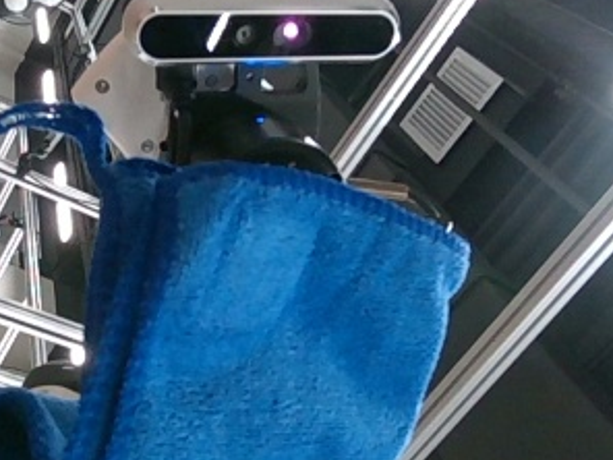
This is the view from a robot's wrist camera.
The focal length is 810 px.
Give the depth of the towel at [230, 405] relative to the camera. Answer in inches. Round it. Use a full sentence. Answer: From where the picture was taken, the towel at [230, 405] is about 7 in away.
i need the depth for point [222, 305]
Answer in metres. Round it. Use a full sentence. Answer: Along the camera's viewing axis, point [222, 305] is 0.18 m out.
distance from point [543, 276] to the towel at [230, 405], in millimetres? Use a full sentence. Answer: The distance from point [543, 276] to the towel at [230, 405] is 911 mm.
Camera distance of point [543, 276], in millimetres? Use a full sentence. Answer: From the lens, point [543, 276] is about 1040 mm away.
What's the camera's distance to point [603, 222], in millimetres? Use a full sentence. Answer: In this image, the depth of point [603, 222] is roughly 1001 mm.
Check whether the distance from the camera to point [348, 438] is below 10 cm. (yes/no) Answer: no
